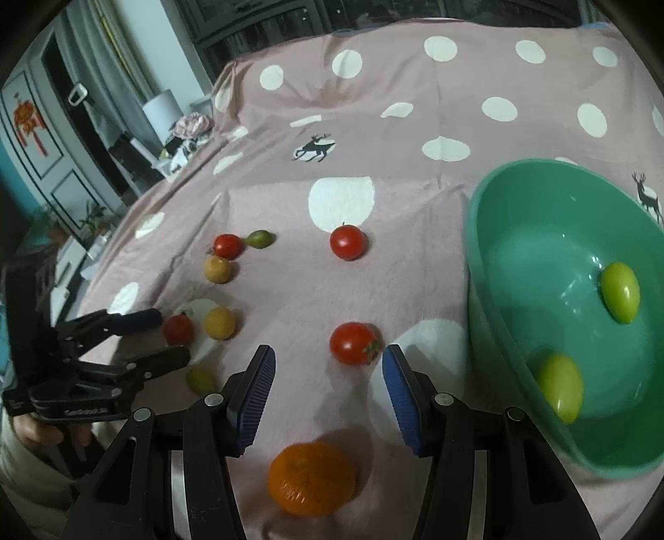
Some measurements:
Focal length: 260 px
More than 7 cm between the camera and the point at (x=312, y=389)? Yep
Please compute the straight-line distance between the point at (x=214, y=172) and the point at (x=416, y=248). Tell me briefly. Best guess: 41.4 cm.
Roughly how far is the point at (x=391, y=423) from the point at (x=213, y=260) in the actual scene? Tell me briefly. Looks like 20.8 cm.
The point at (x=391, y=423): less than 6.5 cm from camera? Nope
